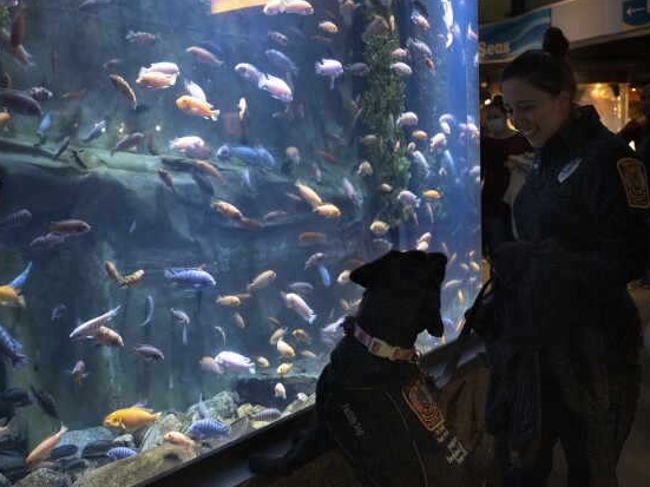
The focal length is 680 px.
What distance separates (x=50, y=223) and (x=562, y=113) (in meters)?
2.90

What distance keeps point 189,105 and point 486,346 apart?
2.73 metres

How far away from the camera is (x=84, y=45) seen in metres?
4.13

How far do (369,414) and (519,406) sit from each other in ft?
1.77

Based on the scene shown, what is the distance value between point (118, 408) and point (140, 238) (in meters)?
1.16

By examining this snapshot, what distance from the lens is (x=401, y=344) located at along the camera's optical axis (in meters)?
2.45

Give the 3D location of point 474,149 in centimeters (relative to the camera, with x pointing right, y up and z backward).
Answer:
(122, 77, -550)

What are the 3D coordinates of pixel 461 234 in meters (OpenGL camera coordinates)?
(1.13, 0.08, -5.61)

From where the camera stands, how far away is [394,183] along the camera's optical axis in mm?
5274

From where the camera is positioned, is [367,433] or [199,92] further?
[199,92]

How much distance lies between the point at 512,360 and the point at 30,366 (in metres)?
2.80

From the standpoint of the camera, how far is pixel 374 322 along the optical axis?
8.06 feet

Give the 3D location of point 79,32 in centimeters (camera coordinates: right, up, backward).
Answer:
(-148, 127, -408)

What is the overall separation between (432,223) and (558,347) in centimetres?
307

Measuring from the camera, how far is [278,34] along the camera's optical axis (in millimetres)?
4928

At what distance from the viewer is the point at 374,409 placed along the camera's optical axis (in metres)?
2.39

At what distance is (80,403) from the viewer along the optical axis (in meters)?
4.36

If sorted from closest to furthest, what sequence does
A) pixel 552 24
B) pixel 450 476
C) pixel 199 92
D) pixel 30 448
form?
pixel 450 476
pixel 30 448
pixel 199 92
pixel 552 24

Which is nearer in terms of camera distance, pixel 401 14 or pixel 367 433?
pixel 367 433

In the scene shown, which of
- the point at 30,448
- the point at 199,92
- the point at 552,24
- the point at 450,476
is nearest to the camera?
the point at 450,476

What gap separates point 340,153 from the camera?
17.3 ft

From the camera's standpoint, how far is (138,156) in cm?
469

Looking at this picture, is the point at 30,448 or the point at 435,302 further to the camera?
the point at 30,448
